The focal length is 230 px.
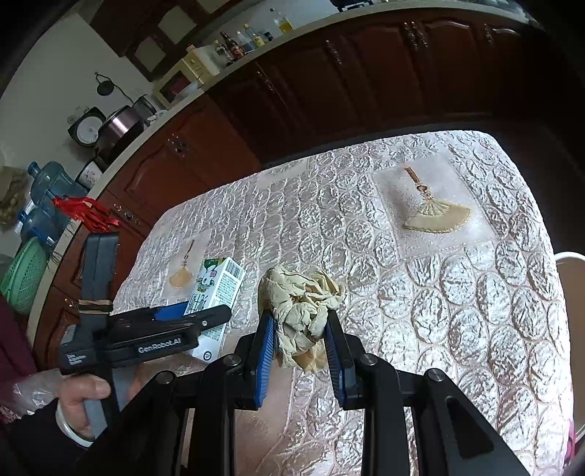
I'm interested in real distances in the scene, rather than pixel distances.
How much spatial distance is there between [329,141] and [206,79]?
3.117 ft

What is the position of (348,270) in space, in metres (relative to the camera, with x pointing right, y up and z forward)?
(0.050, -0.010, 0.205)

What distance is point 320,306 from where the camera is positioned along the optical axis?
0.121m

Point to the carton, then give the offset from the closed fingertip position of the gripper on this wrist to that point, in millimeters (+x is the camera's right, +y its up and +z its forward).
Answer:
[220, 285], offset (-83, 8, 111)

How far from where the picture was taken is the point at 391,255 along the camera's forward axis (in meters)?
0.191

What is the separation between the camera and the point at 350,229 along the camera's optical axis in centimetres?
23.0

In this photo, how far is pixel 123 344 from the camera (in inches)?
4.50

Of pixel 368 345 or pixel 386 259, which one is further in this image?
pixel 386 259

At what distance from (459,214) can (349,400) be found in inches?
7.70

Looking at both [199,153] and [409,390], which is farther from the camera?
[199,153]

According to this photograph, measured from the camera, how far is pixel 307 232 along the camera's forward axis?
0.853 ft

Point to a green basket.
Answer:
(22, 278)

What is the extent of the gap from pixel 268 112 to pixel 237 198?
104.4 cm

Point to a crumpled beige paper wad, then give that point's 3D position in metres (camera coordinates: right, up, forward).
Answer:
[295,293], at (0.001, -0.019, 0.124)

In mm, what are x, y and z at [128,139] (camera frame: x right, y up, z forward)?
(-831, 601, 777)

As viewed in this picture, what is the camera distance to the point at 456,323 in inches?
5.07

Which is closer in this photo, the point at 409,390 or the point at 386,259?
the point at 409,390

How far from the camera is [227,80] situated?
945 millimetres

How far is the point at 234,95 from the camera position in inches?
40.66

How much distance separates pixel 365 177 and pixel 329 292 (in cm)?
19.0
